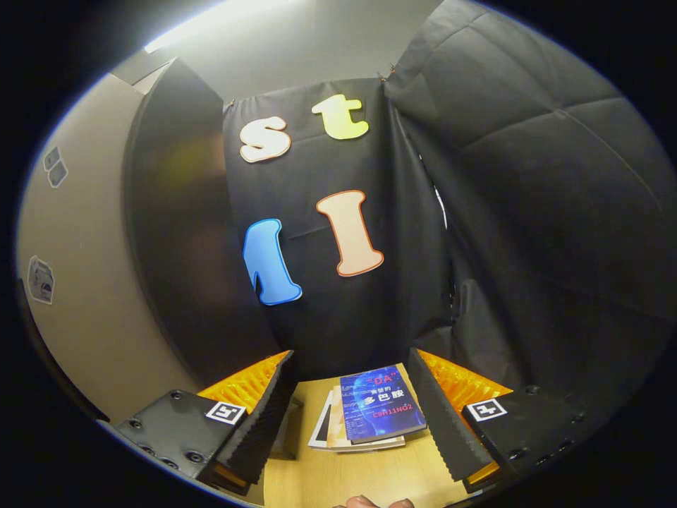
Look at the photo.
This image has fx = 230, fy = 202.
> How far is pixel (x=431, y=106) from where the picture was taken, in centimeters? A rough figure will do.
48
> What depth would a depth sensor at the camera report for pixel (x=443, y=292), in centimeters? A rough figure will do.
71
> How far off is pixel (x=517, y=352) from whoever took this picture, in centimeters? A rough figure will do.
42
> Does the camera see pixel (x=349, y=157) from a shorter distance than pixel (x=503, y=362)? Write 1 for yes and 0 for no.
0
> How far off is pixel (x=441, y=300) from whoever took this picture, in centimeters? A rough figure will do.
72
